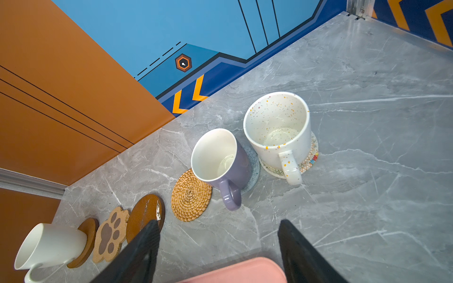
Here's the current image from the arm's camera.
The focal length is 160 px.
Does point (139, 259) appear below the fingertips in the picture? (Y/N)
Y
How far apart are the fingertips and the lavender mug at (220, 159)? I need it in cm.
23.8cm
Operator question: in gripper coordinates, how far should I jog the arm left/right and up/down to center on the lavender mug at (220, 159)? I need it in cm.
right: 0.3cm / down: 10.1cm
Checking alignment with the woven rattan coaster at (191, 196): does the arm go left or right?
left
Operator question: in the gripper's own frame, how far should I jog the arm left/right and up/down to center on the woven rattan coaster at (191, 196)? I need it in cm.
left: 6.1cm / down: 17.4cm
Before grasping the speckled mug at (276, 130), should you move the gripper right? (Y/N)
Y
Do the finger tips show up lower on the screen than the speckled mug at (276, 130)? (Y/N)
Y
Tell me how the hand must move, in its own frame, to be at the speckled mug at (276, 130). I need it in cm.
right: 11.1cm / down: 3.9cm / forward: 21.8cm
